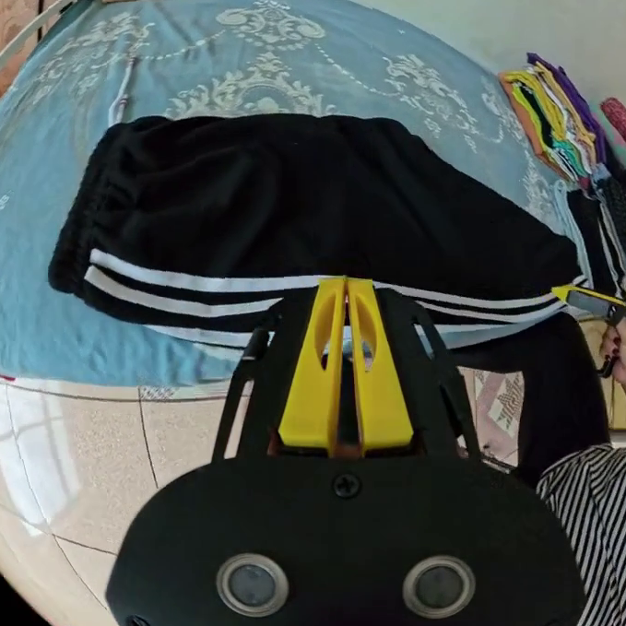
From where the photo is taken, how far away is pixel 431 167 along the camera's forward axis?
0.386 metres

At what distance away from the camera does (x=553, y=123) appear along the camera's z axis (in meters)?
0.511

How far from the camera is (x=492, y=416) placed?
45.72 inches

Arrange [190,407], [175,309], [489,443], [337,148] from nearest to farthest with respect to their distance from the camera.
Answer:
[175,309] < [337,148] < [190,407] < [489,443]

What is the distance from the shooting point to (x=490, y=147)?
20.39 inches

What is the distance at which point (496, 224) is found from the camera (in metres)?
0.418

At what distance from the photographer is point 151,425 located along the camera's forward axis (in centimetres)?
84.4

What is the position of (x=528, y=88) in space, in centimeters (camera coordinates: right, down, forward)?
(85.8, -91.0, 55.6)

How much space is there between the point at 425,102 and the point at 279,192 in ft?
1.693

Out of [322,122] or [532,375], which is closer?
[322,122]

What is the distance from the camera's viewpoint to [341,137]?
332mm

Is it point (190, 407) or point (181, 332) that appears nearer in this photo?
point (181, 332)

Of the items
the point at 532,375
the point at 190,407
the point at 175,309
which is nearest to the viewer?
the point at 175,309

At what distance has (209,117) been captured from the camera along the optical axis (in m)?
0.280

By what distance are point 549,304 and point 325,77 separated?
0.704 metres

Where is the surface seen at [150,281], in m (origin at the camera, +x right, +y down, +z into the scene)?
(-0.177, -0.030, 0.254)

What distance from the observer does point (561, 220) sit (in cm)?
58.1

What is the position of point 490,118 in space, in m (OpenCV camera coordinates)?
(0.570, -0.635, 0.567)

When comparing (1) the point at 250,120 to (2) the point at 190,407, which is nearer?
(1) the point at 250,120

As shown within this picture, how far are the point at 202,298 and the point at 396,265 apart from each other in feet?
0.842

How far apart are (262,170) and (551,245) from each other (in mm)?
698

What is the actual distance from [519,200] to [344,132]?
1.752 feet

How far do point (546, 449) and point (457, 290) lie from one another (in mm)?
424
